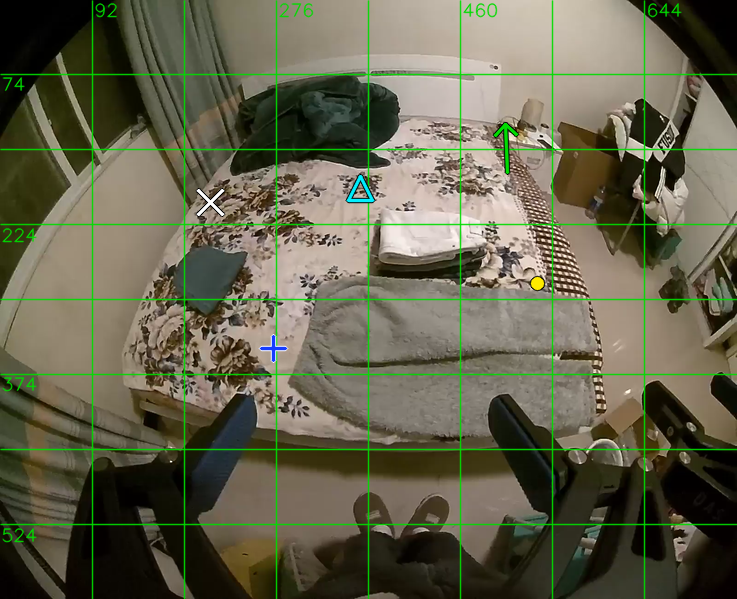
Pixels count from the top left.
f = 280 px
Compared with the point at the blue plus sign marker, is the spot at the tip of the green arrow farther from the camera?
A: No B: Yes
B
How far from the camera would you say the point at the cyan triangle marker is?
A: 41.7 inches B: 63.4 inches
A
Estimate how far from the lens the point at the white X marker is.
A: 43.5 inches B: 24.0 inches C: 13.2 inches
A
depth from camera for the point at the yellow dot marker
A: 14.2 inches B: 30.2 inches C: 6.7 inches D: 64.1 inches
B
